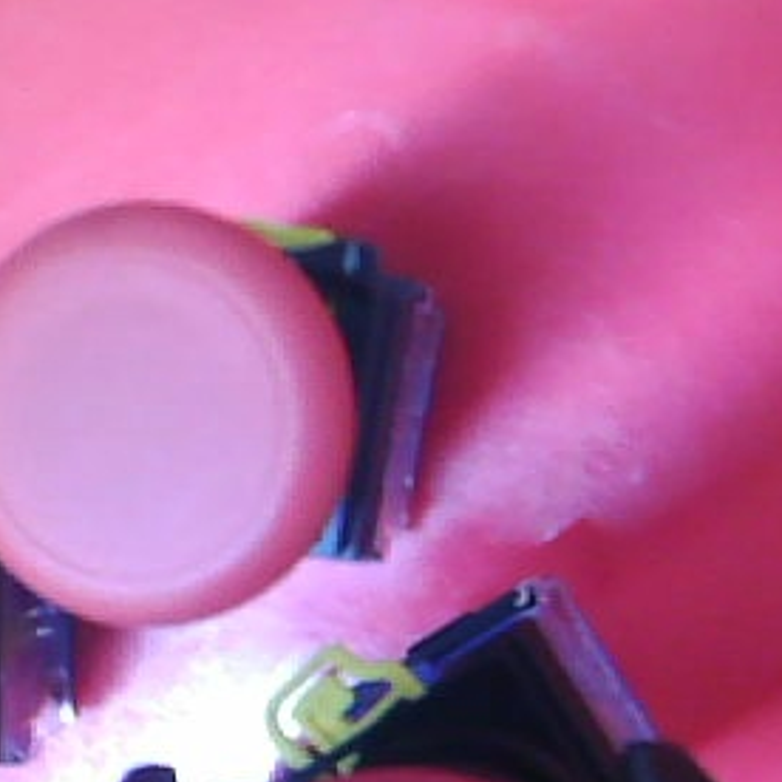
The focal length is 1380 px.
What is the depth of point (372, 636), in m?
0.20
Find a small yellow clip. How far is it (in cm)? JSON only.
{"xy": [338, 695], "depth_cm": 13.2}
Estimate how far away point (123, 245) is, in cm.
12.1
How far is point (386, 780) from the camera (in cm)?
10.1
